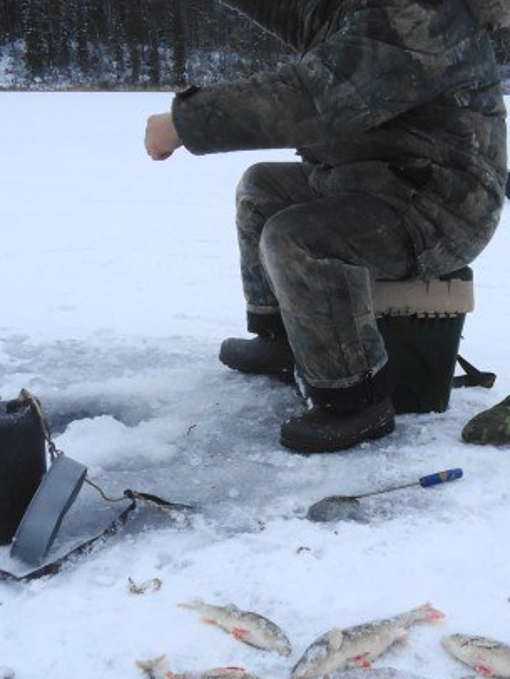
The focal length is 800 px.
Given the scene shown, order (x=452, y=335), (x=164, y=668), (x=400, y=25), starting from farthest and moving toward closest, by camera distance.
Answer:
(x=452, y=335) → (x=400, y=25) → (x=164, y=668)

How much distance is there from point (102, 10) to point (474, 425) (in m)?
74.5

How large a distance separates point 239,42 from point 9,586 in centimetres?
7169

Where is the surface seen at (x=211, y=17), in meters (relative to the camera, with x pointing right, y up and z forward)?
(-3.59, 27.12, 69.24)

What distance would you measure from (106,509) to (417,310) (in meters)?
1.53

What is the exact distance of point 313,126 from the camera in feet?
9.51

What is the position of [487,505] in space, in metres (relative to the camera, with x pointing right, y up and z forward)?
(0.78, -0.56, 2.63)

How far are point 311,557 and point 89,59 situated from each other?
6992 cm

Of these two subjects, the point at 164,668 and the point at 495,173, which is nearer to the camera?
the point at 164,668

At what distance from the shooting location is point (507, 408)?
320 centimetres

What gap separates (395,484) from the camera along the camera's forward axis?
2812 mm

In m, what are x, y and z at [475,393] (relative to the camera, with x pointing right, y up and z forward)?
(1.04, -0.26, 3.73)

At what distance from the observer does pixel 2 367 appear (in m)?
3.96

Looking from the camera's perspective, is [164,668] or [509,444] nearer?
[164,668]

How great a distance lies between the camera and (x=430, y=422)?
11.2ft

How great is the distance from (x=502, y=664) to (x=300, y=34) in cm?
307

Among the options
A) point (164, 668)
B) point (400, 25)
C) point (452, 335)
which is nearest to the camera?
point (164, 668)

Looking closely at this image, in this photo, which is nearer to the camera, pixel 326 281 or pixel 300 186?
pixel 326 281

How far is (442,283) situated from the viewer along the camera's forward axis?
334 centimetres

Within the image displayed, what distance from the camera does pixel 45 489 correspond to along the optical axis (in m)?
2.34

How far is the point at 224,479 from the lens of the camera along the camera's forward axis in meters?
2.85

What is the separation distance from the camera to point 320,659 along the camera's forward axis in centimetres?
184

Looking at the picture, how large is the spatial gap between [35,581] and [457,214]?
205 cm
